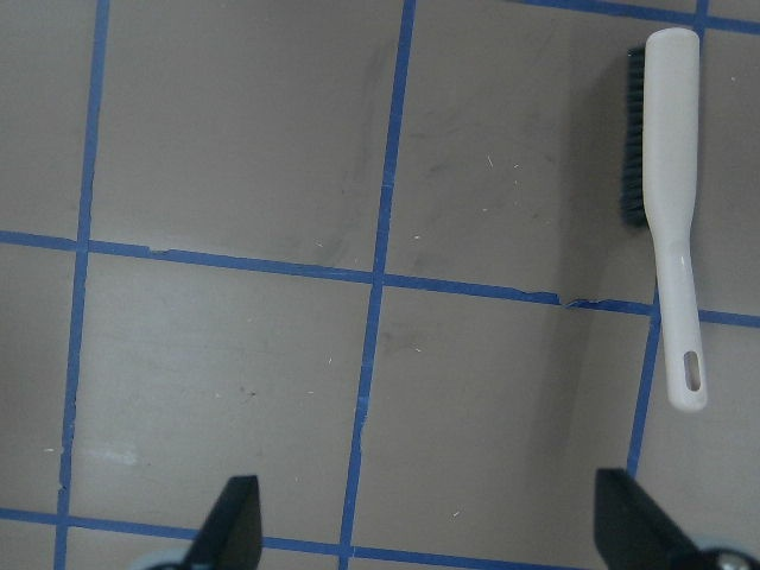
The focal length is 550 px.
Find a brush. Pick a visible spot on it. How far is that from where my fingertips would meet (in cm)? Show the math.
Where the fingertips would meet: at (423, 485), depth ≈ 16.0 cm
Brush: at (669, 178), depth ≈ 40.1 cm
Forward = object depth - fingertip depth = 40.1 - 16.0 = 24.1 cm
Right of the fingertips ≈ 19.7 cm
Down from the fingertips ≈ -13.7 cm
Distance = √(forward² + right² + down²) = √(24.1² + 19.7² + (-13.7)²) = 34.0 cm
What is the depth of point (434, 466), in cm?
47.5
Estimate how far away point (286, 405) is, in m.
0.468
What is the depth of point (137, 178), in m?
0.449
